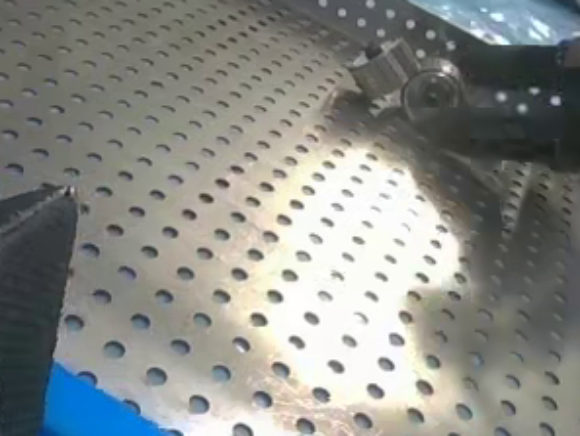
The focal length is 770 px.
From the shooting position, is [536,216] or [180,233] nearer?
[180,233]

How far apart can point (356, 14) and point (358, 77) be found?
93mm

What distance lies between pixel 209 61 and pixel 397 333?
0.583 feet

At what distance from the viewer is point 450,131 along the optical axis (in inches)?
15.52

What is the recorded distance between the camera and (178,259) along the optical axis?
25.7 cm

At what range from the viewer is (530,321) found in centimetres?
31.4

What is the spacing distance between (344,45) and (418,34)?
47mm

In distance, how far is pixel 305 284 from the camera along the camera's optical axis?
0.895 feet

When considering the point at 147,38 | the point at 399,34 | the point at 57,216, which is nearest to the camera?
the point at 57,216

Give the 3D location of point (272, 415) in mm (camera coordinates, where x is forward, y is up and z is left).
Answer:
(225, -56, 5)

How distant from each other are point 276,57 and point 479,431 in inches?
9.23

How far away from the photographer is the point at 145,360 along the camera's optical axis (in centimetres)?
22.3

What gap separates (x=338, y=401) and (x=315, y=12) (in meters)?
0.31

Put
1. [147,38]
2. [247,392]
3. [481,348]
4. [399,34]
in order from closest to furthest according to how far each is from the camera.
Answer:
[247,392] < [481,348] < [147,38] < [399,34]

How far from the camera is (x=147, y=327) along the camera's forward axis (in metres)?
0.23

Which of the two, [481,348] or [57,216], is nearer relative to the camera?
[57,216]

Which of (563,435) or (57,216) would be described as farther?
(563,435)

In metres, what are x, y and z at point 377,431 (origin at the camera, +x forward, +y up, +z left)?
(0.238, -0.063, -0.026)

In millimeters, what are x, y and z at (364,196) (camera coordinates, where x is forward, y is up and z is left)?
(337, 10, -32)

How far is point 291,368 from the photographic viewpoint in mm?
241

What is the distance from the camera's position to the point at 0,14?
1.103ft

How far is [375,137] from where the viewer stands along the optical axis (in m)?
0.39

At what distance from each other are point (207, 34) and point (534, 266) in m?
0.20
